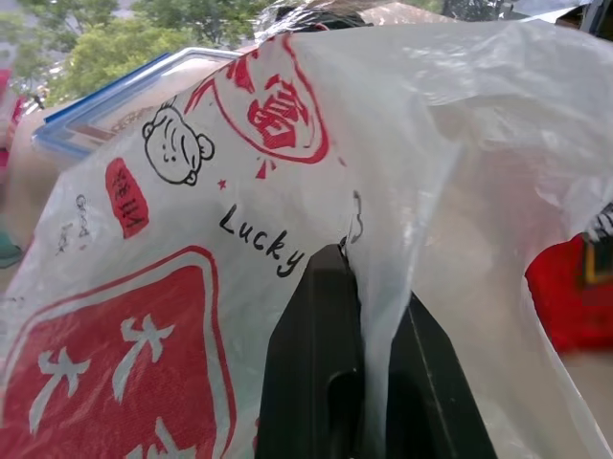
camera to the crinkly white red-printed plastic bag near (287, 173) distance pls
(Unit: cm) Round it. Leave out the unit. 12
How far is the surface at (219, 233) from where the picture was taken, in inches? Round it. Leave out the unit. 5
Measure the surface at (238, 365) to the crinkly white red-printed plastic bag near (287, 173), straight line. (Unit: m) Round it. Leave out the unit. 0.06
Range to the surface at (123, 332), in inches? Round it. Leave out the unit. 5
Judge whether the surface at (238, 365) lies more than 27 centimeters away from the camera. No
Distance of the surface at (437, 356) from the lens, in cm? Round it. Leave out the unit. 6
